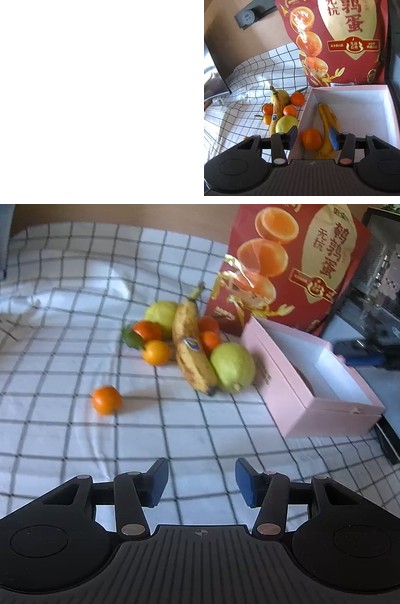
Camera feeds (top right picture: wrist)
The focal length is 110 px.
Can the hand, opened 10 cm, get around the orange at pixel <312, 139>? yes
Quick check: how far is the tall red snack bag at pixel <341, 42> from the orange at pixel <312, 139> in cm? Reply in plain English. The distance is about 21.6 cm.
how far apart the spotted banana at pixel <276, 111> and the wall socket at pixel <251, 15>
Answer in cm. Reply in plain English. Around 35.2 cm.
From the camera's point of view, is the tall red snack bag at pixel <341, 42> or the spotted banana at pixel <276, 111> farther away? Reply in plain English. The spotted banana is deeper.
